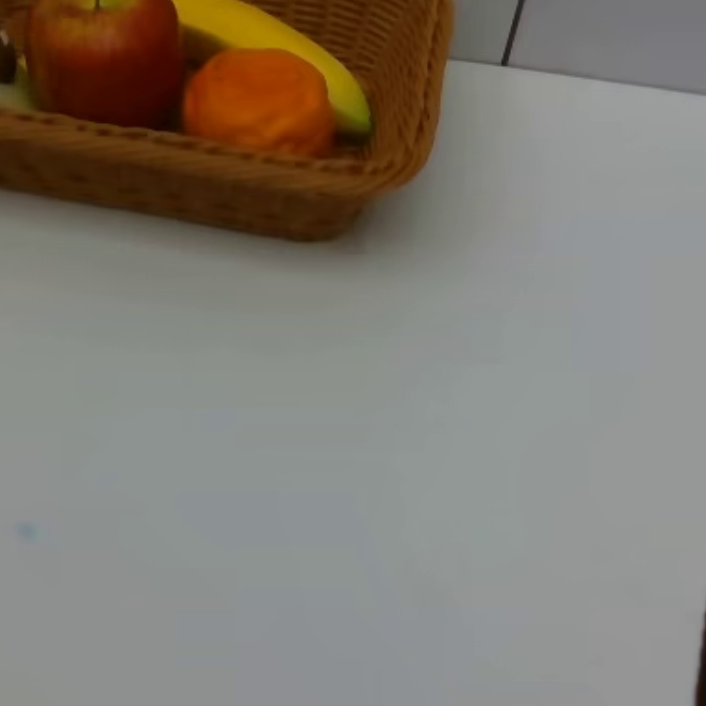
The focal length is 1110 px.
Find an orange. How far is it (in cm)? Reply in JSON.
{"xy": [258, 98], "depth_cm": 52.5}
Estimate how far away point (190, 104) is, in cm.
53.5
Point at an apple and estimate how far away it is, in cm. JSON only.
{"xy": [107, 61], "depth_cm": 52.7}
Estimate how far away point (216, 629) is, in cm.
41.3
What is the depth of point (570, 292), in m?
0.547
